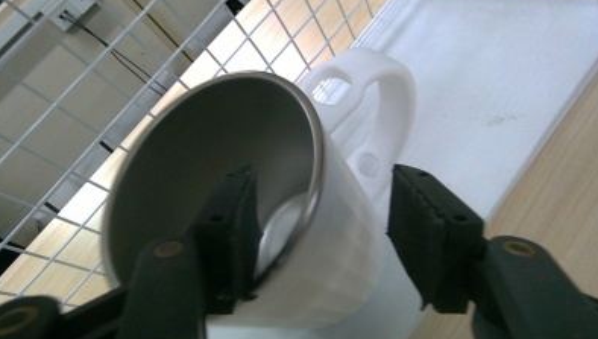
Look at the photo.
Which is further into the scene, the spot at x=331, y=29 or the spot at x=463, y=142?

The spot at x=331, y=29.

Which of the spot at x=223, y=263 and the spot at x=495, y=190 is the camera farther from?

The spot at x=495, y=190.

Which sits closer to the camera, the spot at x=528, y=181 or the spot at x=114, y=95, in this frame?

The spot at x=528, y=181.

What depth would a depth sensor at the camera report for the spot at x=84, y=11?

1207 mm.

